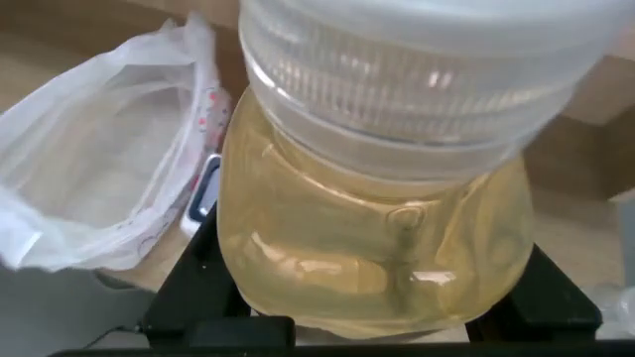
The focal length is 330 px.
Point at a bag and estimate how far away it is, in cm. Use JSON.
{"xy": [104, 133], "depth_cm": 51.5}
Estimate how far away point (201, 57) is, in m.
0.476
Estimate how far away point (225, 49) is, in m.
0.616
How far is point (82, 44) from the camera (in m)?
0.589
